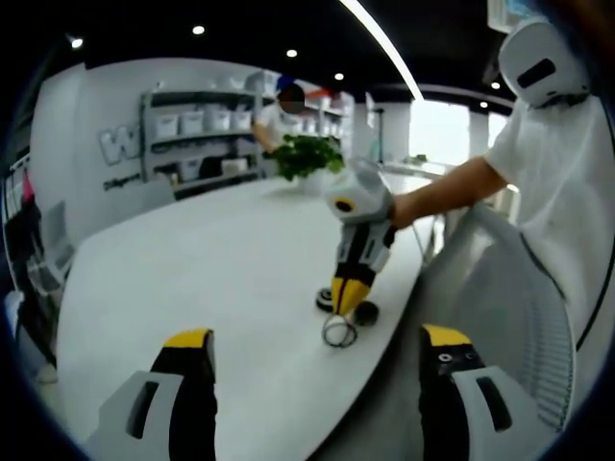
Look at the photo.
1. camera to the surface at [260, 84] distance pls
Looks like 2.062 m.
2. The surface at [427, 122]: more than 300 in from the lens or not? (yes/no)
no
